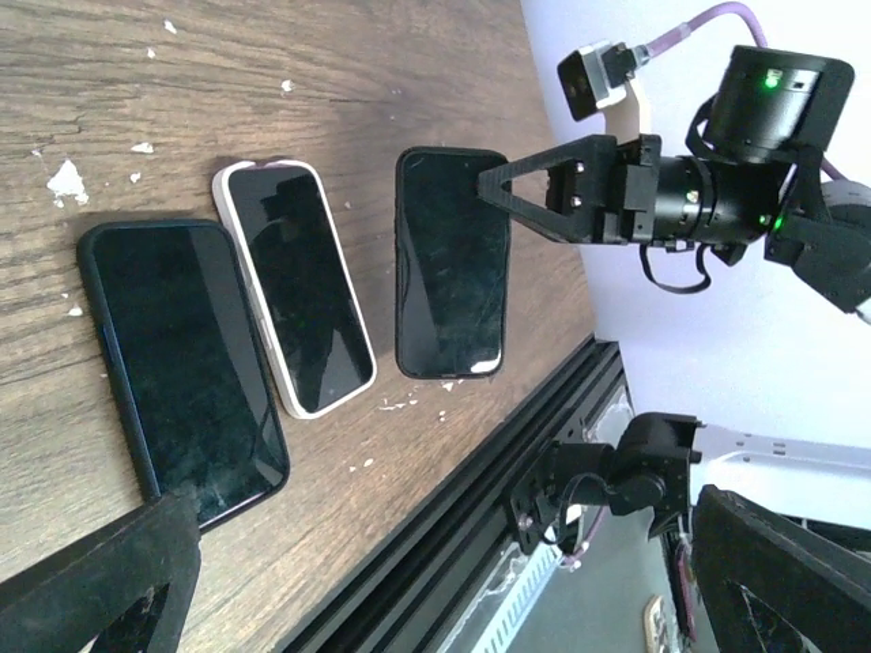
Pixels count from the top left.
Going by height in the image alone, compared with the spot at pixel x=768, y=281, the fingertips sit lower.
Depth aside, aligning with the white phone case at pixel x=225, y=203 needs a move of 117 mm left and 14 mm up.
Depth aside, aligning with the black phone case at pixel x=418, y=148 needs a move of 15 mm left and 35 mm up.
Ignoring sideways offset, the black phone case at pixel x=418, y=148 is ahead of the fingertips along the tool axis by 281 mm.
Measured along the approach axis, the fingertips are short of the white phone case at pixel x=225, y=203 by 217 mm.
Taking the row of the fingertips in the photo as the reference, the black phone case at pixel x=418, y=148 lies above it.
